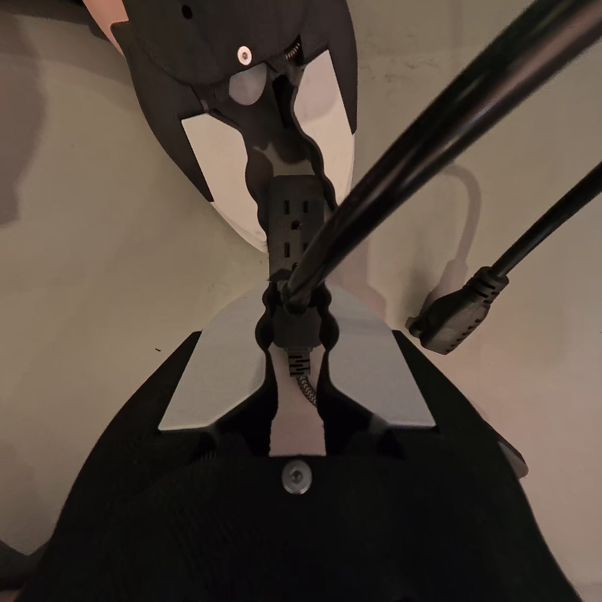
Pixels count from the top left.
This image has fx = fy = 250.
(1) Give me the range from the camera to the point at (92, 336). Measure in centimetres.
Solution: 19.8 cm.
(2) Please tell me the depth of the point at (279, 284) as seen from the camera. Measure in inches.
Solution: 5.3 in.
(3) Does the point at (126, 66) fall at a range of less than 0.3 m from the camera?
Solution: Yep.
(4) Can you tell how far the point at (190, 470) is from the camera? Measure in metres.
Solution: 0.051 m.
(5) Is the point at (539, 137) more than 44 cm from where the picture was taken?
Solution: Nope.
